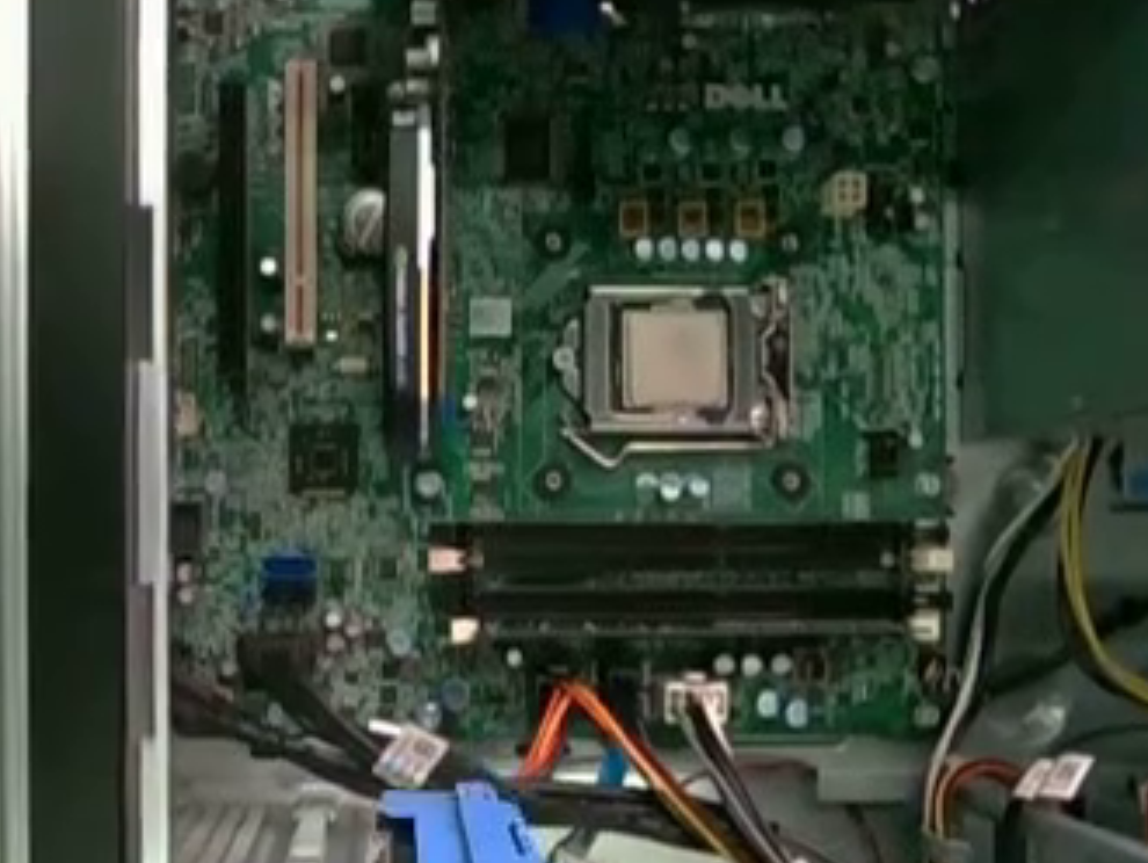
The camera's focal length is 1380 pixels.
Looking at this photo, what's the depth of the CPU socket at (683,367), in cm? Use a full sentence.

Along the camera's viewing axis, the CPU socket at (683,367) is 42.5 cm out.

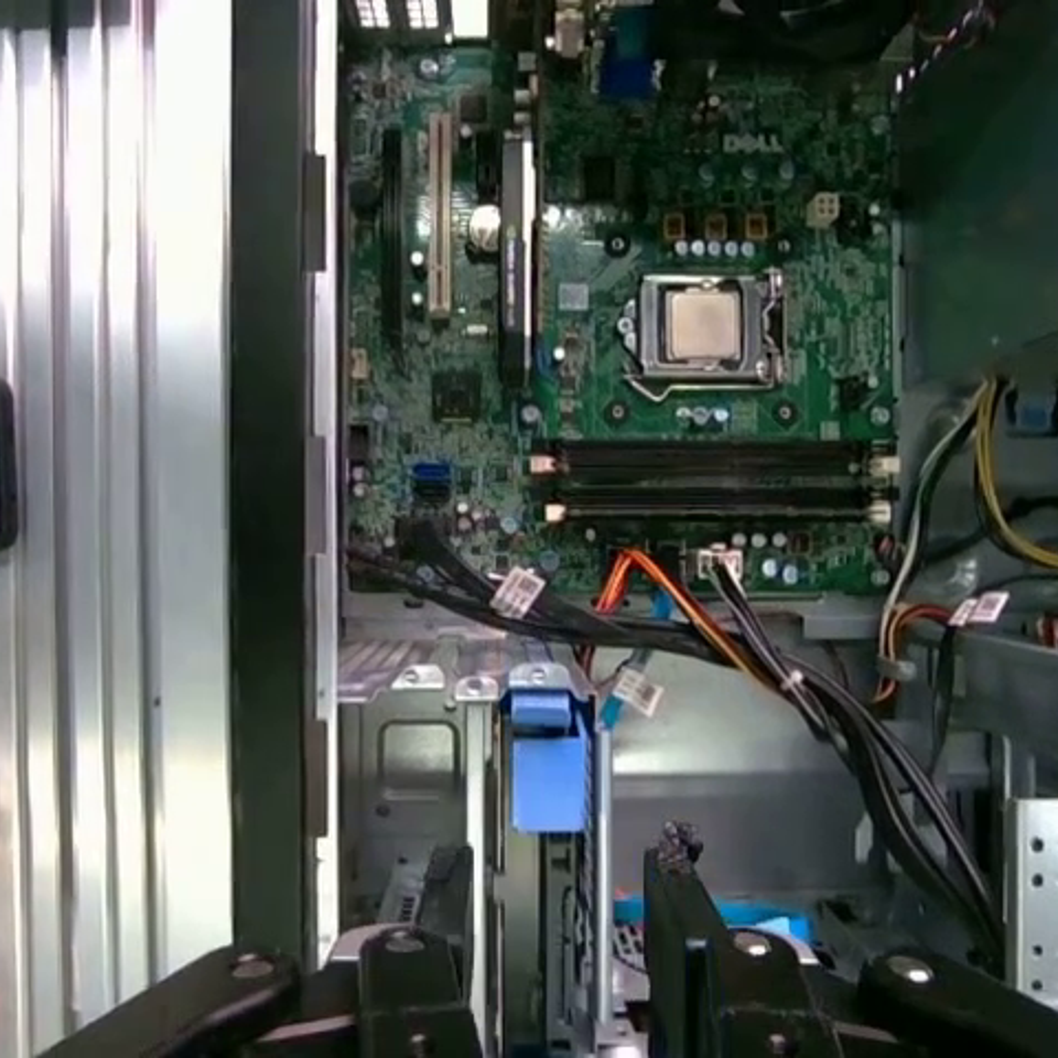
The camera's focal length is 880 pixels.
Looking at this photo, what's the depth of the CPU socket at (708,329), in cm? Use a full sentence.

Along the camera's viewing axis, the CPU socket at (708,329) is 38.2 cm out.

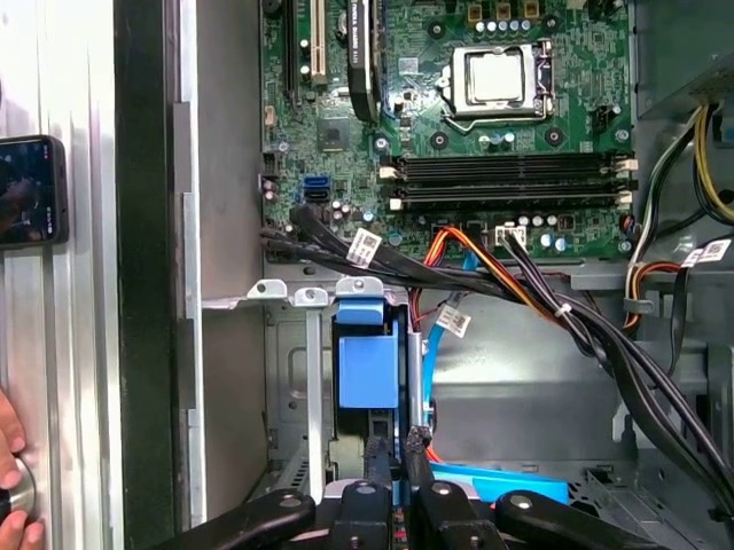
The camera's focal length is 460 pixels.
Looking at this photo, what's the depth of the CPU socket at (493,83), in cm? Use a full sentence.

Along the camera's viewing axis, the CPU socket at (493,83) is 29.3 cm out.

